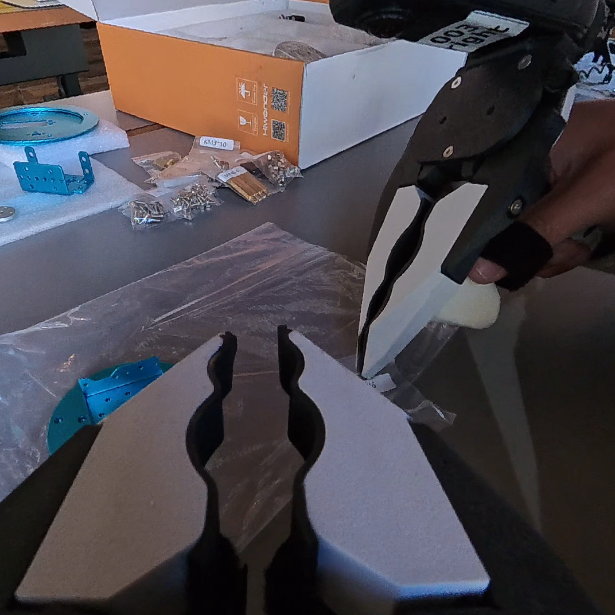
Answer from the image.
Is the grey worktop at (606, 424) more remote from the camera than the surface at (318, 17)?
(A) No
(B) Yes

(A)

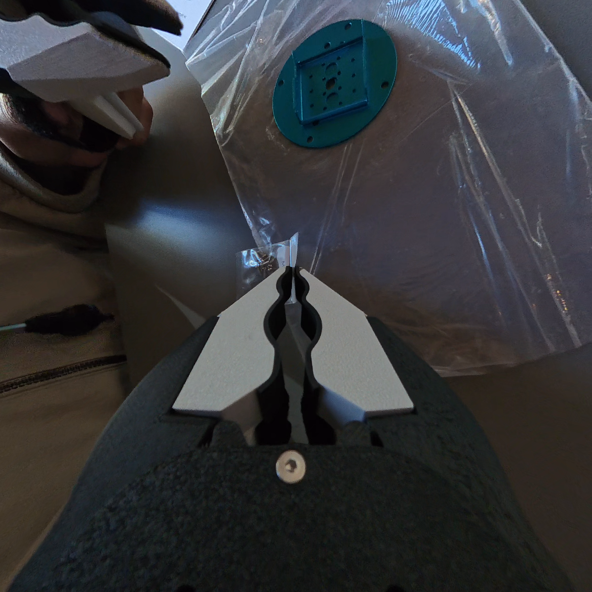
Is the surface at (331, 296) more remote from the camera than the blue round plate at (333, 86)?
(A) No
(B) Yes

(A)

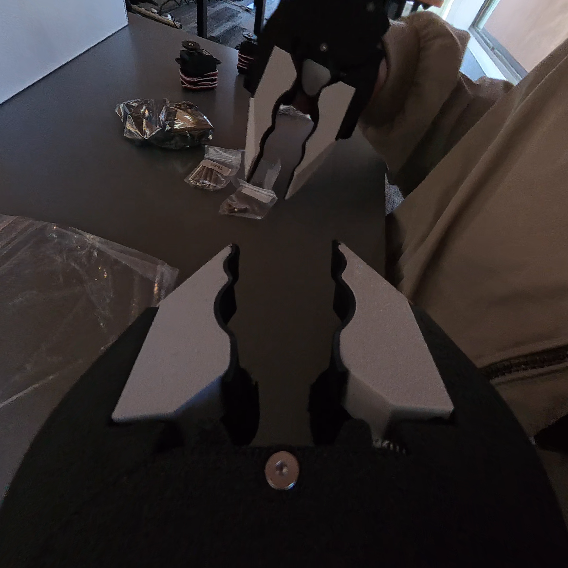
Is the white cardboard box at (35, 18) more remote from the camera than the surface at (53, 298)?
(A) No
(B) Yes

(B)

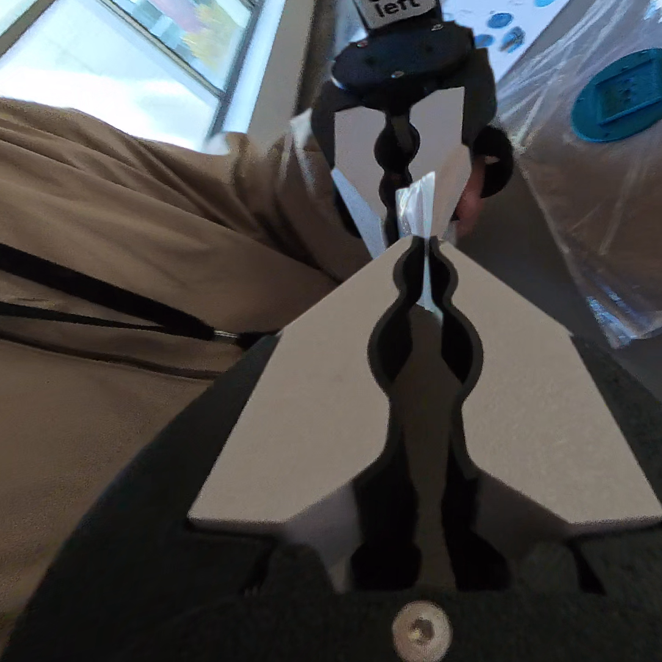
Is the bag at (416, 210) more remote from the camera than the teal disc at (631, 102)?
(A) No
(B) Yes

(A)

